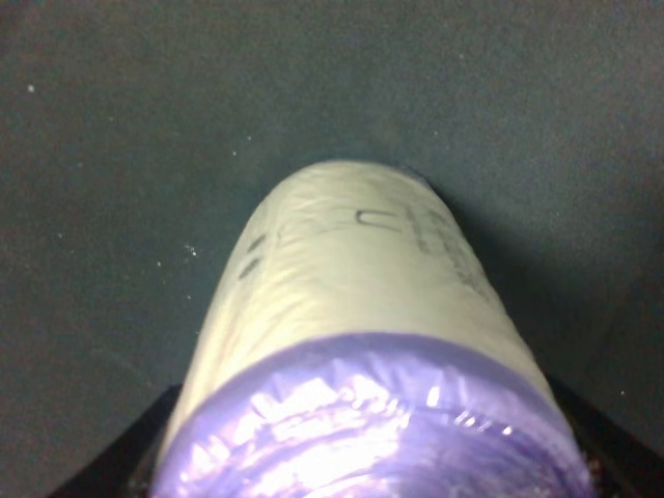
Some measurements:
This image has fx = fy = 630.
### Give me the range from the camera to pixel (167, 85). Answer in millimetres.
Roughly 177 mm from the viewpoint.

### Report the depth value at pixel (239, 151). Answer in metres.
It's 0.184 m away.

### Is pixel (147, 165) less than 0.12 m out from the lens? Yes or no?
No

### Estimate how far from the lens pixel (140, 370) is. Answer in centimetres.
Depth: 21.0 cm.

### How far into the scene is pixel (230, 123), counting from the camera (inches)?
Looks like 7.1 in.

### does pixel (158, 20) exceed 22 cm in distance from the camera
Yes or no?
No

